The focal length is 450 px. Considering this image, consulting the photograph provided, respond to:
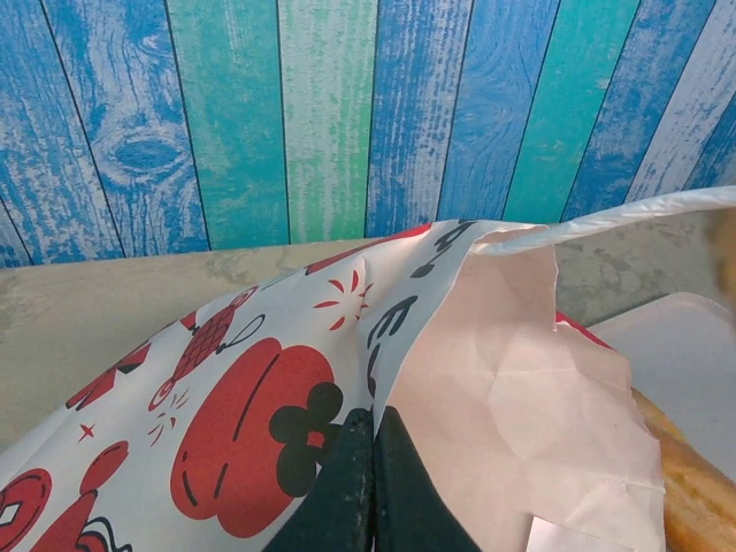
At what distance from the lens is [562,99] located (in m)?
0.522

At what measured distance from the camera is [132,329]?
0.420 m

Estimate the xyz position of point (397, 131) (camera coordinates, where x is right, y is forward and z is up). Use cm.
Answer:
(3.0, 50.3, 16.2)

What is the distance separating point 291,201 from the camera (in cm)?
52.6

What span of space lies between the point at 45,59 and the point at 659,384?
618 mm

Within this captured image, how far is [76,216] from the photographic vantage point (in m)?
0.476

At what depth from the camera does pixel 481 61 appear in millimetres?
475

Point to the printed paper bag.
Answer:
[242,391]

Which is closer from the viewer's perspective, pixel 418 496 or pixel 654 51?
pixel 418 496

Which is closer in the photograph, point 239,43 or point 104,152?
point 239,43

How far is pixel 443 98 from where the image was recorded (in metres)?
0.491

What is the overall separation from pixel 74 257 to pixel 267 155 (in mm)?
249

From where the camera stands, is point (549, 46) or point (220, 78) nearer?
point (220, 78)

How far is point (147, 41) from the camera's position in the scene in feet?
1.304

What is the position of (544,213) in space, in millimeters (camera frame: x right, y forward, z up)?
(241, 619, 87)

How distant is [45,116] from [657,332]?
63.2cm

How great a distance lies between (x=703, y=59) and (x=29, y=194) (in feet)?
2.521

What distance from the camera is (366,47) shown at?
1.451 feet
